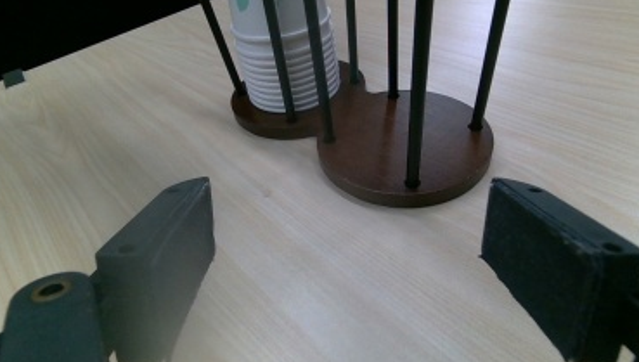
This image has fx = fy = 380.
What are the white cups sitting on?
They are stacked on the dark brown base of a holder with black rods.
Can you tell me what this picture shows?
A gripper's dark fingers are open over a light wood-grain surface, with a stack of white cups in a dark wooden holder with black rods behind them.
If I'm looking through this camera, how far away is the holder at column 383, row 148?
Around 9.0 inches.
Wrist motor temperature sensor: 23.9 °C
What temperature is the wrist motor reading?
The wrist motor reads 23.9 °C.
Quick sanity check: the cups at column 298, row 68 more than 20 inches out from the camera?
Nope.
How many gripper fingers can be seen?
Two.
